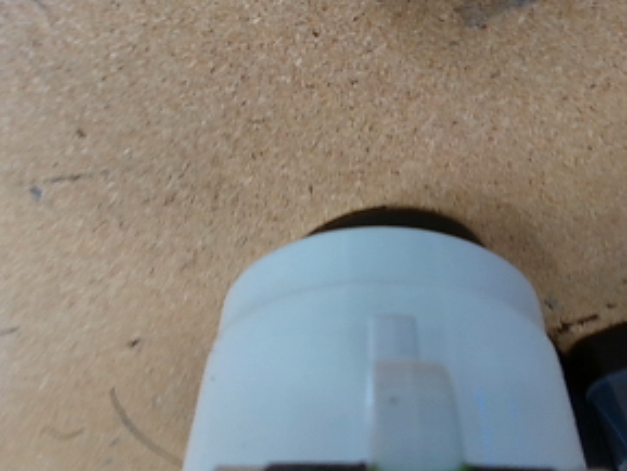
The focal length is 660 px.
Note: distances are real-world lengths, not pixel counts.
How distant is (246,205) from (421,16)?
122mm

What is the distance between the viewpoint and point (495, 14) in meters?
0.259

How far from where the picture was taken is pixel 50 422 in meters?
0.457

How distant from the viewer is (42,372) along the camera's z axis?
415mm

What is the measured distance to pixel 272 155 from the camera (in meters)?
0.304

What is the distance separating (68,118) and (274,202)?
9.8 cm

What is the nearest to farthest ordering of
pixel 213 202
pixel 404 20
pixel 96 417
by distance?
1. pixel 404 20
2. pixel 213 202
3. pixel 96 417

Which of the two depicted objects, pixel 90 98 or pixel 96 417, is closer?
pixel 90 98

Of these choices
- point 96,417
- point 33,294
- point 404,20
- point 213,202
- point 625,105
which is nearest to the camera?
point 404,20

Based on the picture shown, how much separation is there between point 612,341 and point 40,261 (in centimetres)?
32.7

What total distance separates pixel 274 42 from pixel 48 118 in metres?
0.103

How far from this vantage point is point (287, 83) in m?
0.278

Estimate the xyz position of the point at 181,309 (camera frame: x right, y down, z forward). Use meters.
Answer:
(-0.075, 0.042, 0.378)

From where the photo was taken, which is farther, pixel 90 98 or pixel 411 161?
pixel 411 161

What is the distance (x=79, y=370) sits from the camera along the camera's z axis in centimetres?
41.6

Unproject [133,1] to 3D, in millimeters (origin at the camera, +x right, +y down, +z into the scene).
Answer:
(-67, -88, 253)

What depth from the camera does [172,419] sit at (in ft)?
1.508

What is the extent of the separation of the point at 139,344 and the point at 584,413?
0.868ft

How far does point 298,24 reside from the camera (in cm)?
26.0

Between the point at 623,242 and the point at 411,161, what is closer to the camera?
the point at 411,161

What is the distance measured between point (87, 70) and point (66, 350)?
19.4 cm

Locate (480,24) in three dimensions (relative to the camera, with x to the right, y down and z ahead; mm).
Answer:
(66, -83, 262)

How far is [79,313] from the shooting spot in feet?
1.241
